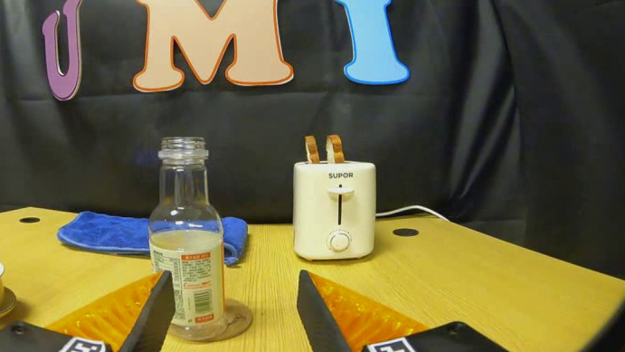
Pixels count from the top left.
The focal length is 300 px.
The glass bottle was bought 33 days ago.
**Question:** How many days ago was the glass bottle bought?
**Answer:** 33 days ago

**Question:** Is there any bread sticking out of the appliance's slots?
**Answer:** Yes, two slices of bread are sticking out of the top.

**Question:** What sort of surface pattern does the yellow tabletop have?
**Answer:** A wood-grain pattern

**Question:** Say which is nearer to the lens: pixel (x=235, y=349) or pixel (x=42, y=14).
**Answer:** Should be pixel (x=235, y=349).

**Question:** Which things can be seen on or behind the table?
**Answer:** There is a glass bottle, a toaster with bread, a blue cloth, a power cord, and large colourful letters on a dark backdrop.

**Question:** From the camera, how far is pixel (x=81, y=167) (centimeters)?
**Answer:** Depth: 54.2 cm.

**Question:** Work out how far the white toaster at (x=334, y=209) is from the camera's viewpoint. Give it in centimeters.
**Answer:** Approximately 39.7 cm.

